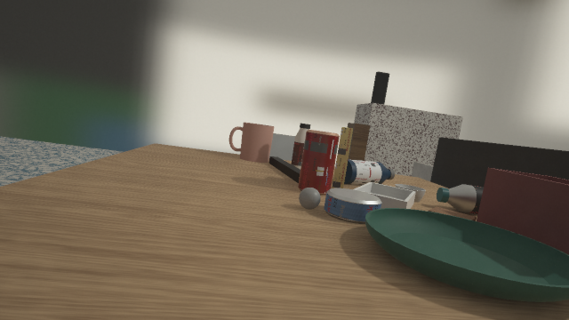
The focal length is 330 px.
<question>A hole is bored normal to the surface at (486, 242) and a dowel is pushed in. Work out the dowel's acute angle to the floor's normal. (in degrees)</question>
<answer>34°</answer>
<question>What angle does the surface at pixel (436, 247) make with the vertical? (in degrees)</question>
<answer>90°</answer>
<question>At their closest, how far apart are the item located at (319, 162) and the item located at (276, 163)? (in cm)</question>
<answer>3.0cm</answer>
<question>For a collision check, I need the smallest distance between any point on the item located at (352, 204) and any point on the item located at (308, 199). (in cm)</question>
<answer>0.7cm</answer>
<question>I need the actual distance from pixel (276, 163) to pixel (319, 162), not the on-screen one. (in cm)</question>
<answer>29.9cm</answer>
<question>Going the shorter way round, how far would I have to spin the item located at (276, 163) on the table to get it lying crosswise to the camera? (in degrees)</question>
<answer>74°</answer>
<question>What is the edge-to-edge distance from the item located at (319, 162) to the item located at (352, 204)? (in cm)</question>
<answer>8.1cm</answer>
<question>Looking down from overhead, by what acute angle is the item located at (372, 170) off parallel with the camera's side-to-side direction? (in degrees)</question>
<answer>31°</answer>
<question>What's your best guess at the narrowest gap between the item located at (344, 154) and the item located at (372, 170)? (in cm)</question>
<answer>5.6cm</answer>
